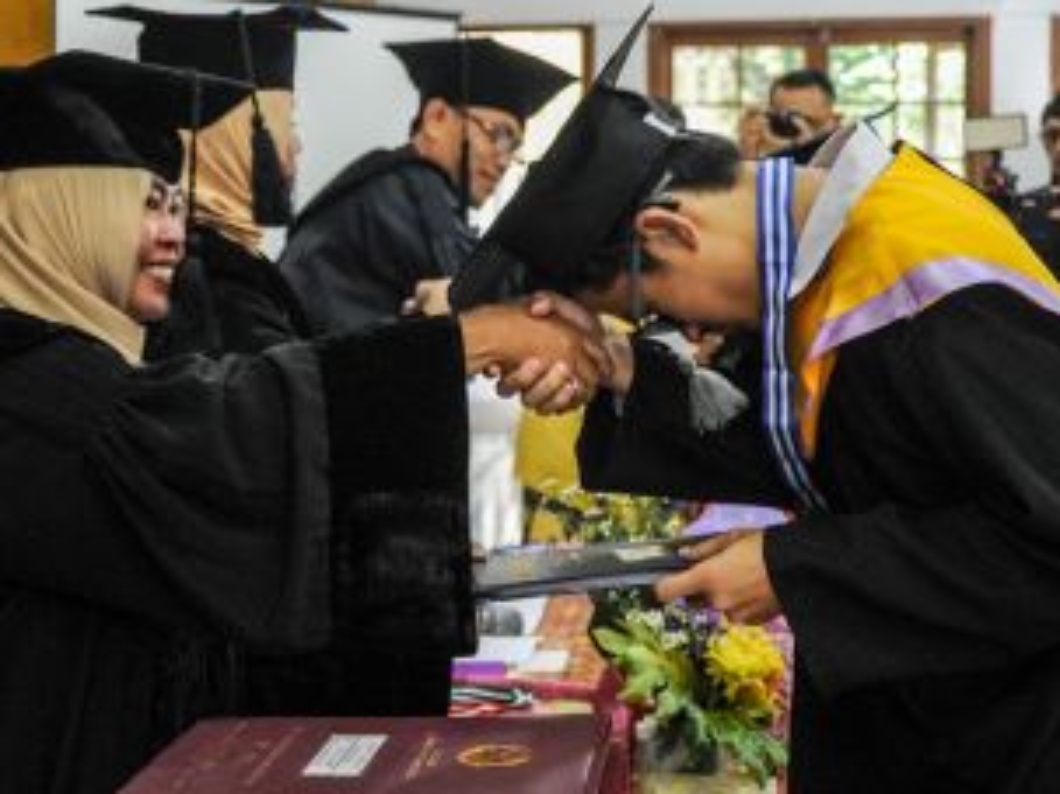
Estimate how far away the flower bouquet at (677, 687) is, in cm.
263.1
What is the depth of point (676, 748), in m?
2.584
